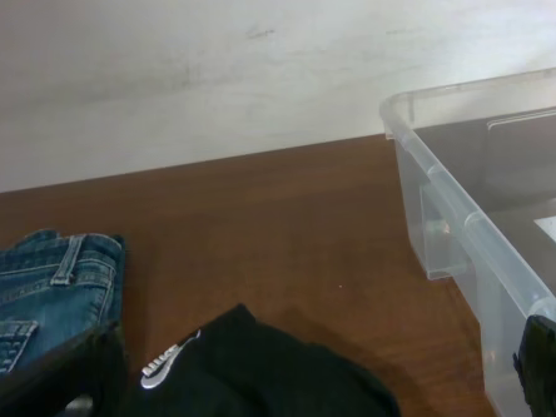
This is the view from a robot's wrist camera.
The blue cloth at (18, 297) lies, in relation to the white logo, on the left side of it in the image.
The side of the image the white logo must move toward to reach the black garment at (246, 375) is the right.
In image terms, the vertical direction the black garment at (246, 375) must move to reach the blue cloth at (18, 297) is up.
